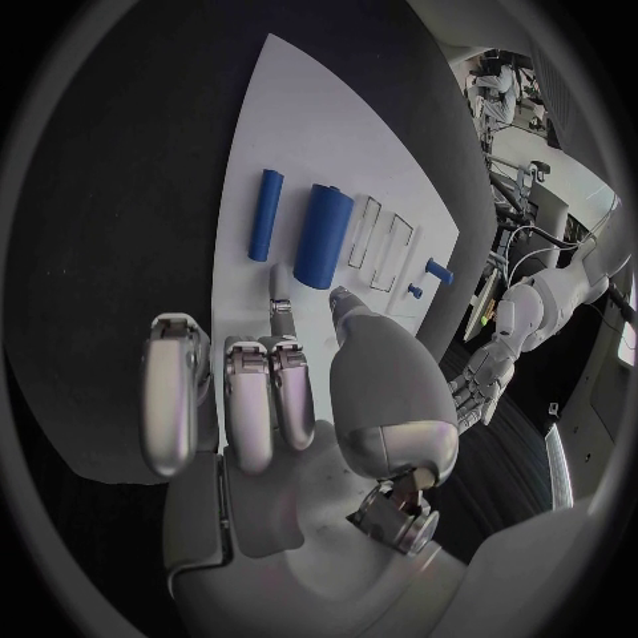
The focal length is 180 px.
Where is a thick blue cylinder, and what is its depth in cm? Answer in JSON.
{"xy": [328, 213], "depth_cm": 11.2}
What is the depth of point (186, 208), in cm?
9.5
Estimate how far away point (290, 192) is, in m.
0.121
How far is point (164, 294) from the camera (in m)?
0.110
